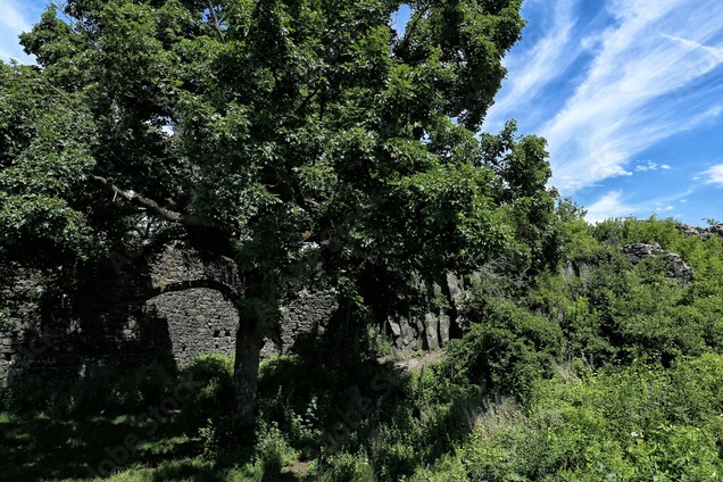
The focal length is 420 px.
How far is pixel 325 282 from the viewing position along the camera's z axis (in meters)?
8.20

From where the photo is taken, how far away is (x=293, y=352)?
49.2 feet

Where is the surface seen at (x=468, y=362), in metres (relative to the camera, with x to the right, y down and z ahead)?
(2.81, 3.10, 10.37)

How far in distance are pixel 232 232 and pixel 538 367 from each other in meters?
7.40

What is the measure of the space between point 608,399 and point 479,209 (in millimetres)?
4088

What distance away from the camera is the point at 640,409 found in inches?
238

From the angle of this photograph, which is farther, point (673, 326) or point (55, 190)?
point (673, 326)

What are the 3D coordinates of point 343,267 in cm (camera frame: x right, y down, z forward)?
(-24, 52, 804)

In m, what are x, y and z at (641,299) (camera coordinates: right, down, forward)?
(7.79, 1.63, 10.60)

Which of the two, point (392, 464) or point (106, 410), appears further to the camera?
point (106, 410)

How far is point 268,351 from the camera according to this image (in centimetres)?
1659

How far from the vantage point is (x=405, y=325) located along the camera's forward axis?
1500cm

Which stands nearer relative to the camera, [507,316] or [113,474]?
[113,474]

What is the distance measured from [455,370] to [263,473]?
214 inches

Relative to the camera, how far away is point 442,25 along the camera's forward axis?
978 cm

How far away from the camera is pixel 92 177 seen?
27.5ft

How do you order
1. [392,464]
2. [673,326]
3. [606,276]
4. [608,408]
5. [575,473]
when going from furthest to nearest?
[606,276] → [673,326] → [392,464] → [608,408] → [575,473]

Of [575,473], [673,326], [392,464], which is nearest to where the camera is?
[575,473]

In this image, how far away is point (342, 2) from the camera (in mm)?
8482

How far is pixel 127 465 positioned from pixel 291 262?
5.42m

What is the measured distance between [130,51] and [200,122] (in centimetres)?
216

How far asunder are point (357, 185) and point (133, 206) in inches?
206

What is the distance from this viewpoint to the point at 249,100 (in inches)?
299
